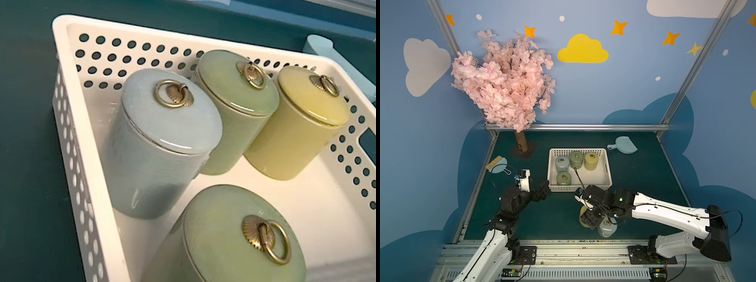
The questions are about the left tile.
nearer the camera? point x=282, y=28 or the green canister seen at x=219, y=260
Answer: the green canister seen at x=219, y=260
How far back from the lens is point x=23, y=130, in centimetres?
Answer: 31.4 cm
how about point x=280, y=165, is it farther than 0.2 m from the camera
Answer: yes
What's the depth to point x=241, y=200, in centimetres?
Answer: 24.0 cm
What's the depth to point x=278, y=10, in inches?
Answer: 27.0 in
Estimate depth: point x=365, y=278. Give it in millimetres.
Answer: 377 mm
